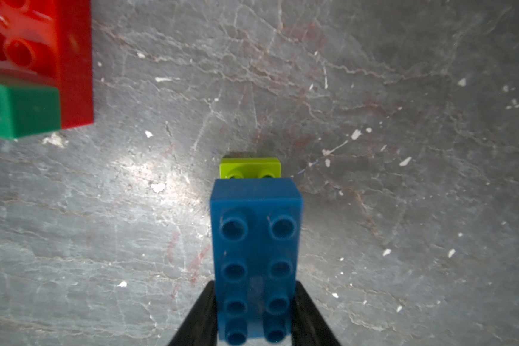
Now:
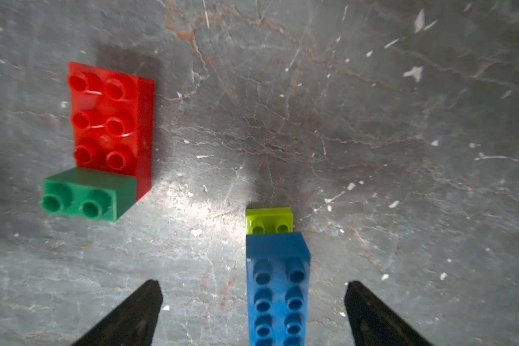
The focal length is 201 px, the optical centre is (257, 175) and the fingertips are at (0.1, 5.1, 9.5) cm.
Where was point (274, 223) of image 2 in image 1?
[256, 174]
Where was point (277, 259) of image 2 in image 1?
[256, 205]
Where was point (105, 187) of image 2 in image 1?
out of view
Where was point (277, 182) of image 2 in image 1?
[264, 124]
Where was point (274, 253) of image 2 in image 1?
[252, 199]
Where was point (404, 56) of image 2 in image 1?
out of view
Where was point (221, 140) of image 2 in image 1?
[189, 56]
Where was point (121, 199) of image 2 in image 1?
[23, 110]
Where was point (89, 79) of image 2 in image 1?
out of view
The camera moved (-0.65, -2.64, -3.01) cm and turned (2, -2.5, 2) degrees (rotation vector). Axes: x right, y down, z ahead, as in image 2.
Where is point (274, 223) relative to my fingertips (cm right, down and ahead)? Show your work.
Match in image 1: (256, 174)
Lens distortion: small, but non-square pixels can throw off triangulation
Estimated depth ≈ 13.3 cm
Right of the camera ≈ 1.1 cm
Down from the camera ≈ 3.0 cm
Offset = (right, down, depth) − fingertips = (1.1, 3.0, 13.3) − (0.1, 5.1, 9.5) = (1.0, -2.1, 3.8) cm
Is that point where the fingertips would close? no
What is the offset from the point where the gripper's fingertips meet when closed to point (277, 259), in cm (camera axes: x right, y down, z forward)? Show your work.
Match in image 1: (256, 205)
Lens distortion: small, but non-square pixels can throw off triangulation
Estimated depth ≈ 9.6 cm
Right of the camera ≈ 1.0 cm
Down from the camera ≈ 3.7 cm
Offset = (right, down, depth) − fingertips = (1.0, 3.7, 9.6) − (0.1, 5.1, 9.5) = (0.9, -1.4, 0.1) cm
Is that point where the fingertips would close? maybe
